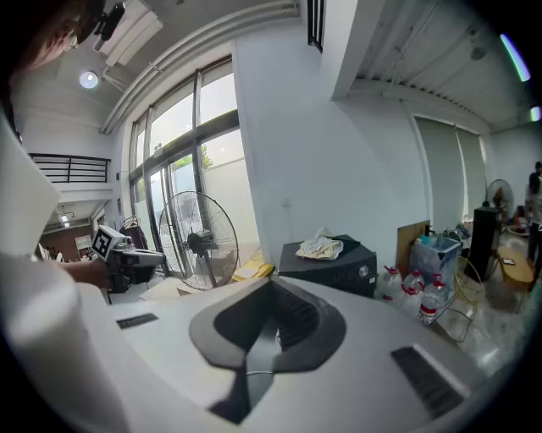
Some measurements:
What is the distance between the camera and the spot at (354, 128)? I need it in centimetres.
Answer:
99.5 cm.
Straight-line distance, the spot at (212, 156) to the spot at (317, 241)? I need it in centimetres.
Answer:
154.2 cm.
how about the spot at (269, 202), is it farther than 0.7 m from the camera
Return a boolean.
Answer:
True
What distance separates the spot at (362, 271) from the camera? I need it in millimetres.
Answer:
534 mm.
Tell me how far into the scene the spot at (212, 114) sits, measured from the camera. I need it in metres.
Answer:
1.269 m.
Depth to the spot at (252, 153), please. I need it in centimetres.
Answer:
120.5 cm.
